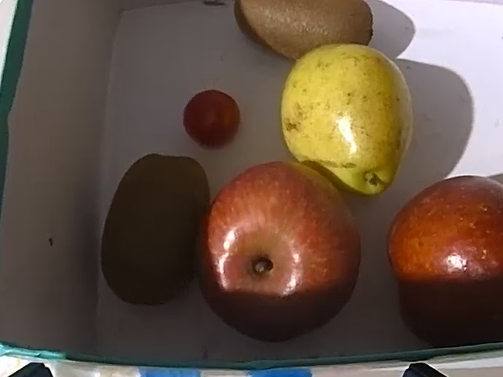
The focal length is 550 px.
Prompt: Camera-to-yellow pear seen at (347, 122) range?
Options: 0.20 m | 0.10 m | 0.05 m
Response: 0.20 m

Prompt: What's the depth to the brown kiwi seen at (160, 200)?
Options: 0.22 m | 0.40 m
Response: 0.22 m

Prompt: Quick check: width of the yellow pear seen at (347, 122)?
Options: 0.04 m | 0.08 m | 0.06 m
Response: 0.06 m

